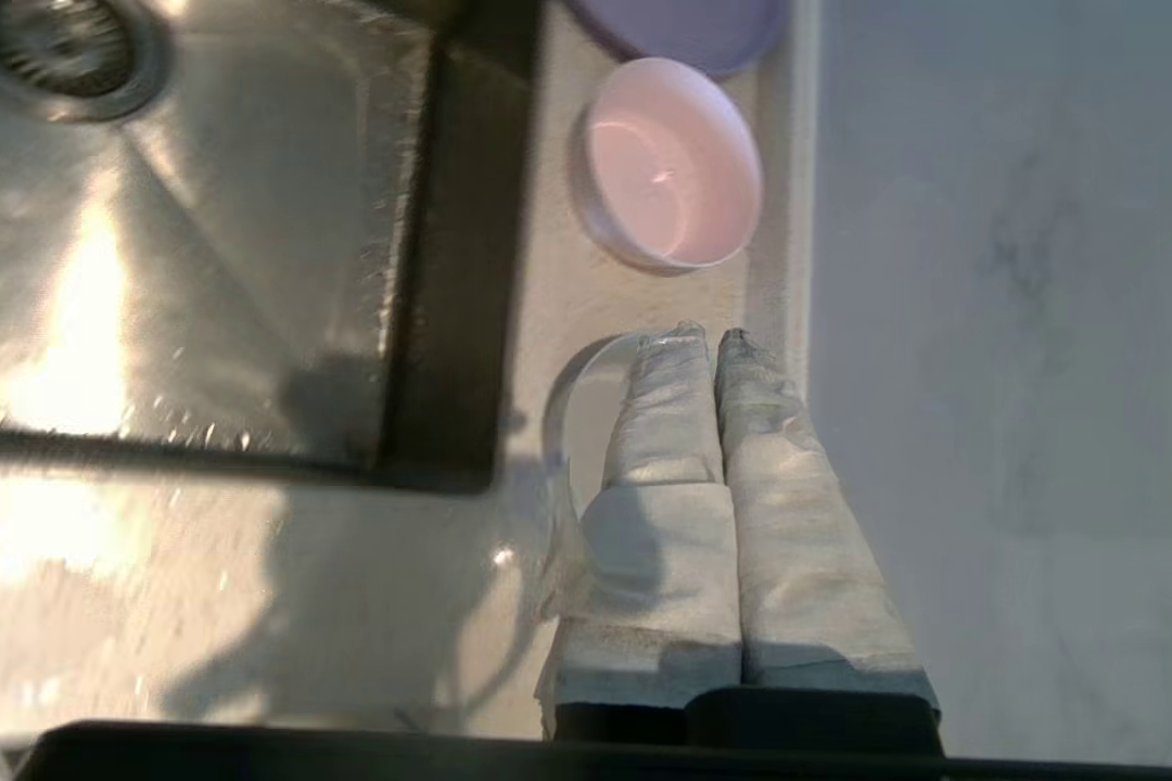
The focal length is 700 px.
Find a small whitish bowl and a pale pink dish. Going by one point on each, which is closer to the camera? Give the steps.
Small whitish bowl: pixel (587, 423), depth ~ 40.3 cm
Pale pink dish: pixel (673, 163), depth ~ 44.4 cm
Comparison: 40.3 < 44.4
Answer: small whitish bowl
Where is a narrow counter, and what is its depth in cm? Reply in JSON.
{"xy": [551, 282], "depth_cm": 41.2}
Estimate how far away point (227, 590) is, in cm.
29.7
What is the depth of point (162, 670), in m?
0.28
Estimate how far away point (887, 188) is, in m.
0.46
